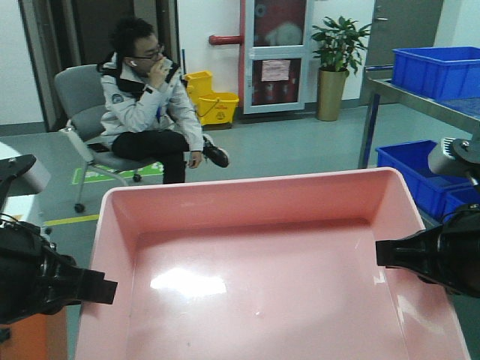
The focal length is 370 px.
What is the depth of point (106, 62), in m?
1.895
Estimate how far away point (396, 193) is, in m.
0.403
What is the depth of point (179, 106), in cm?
206.1
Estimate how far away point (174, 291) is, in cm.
43.5
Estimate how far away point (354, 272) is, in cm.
43.9
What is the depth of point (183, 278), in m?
0.442
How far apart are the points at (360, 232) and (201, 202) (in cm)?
20.6
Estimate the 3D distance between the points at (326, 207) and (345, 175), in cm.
6.2
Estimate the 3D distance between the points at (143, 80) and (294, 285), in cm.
170.3
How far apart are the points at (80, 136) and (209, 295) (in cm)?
196.2
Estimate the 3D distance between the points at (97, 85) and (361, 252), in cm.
227.6
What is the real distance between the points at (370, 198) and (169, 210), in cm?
24.2
